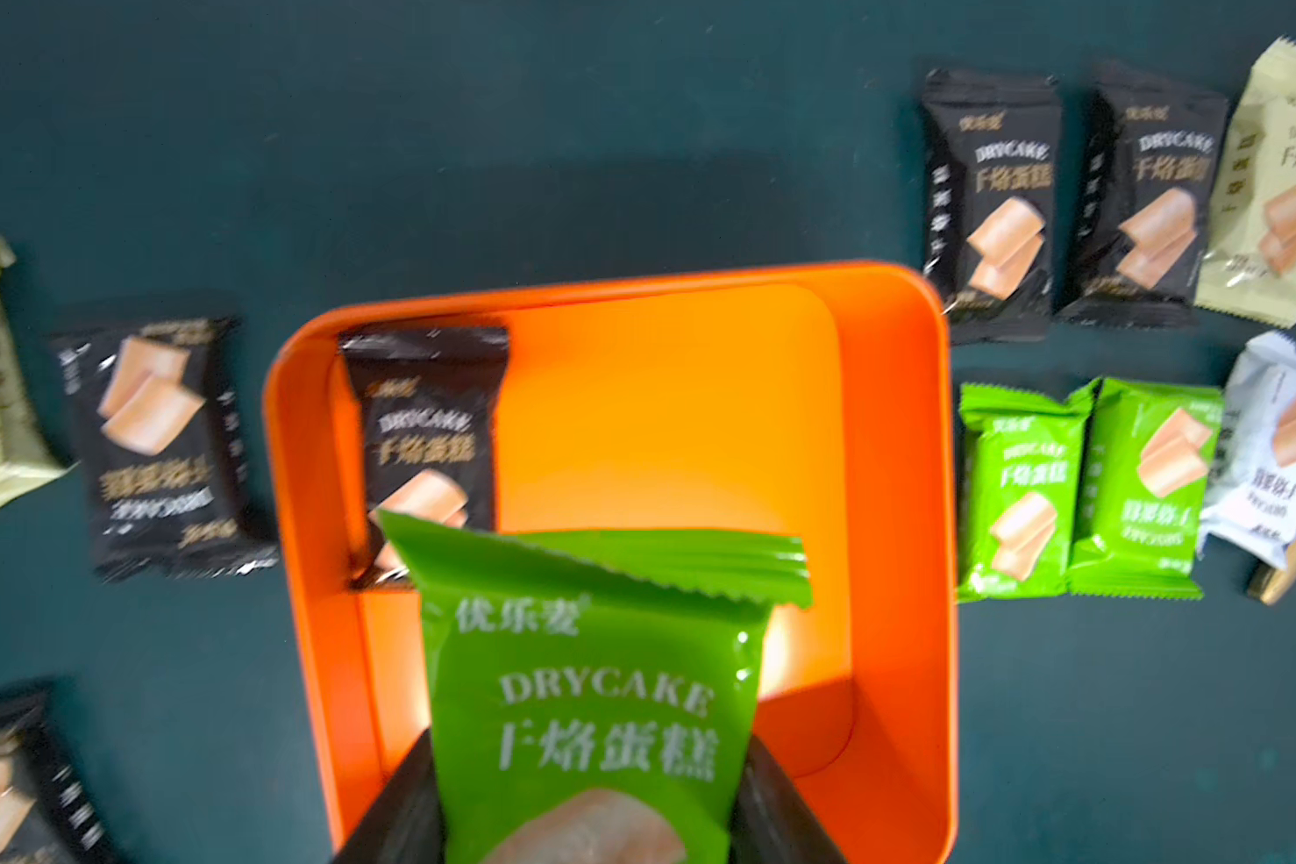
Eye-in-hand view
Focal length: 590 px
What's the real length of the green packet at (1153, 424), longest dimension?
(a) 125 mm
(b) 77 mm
(b)
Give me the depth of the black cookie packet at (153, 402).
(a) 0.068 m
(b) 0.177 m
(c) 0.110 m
(b)
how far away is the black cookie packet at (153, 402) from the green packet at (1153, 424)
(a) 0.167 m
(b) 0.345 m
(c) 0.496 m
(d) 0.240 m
(b)
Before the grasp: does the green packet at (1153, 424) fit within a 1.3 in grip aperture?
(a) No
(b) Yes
(a)
